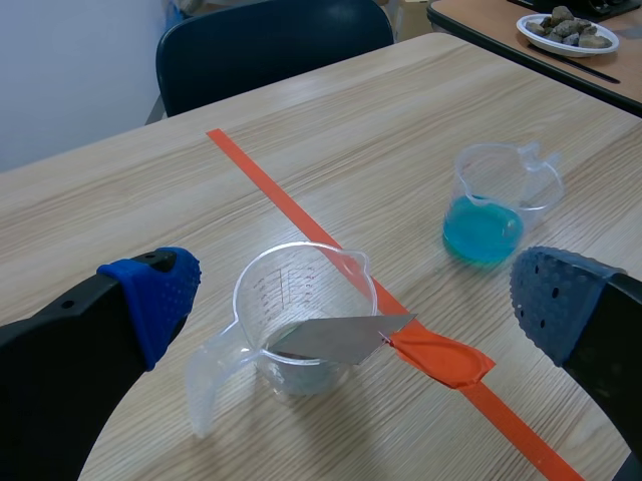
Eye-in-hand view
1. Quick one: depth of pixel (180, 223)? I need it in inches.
16.2in
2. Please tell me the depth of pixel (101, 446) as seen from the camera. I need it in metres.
0.275m
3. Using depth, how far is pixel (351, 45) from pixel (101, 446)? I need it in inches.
27.4in
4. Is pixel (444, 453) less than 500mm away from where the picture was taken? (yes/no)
yes
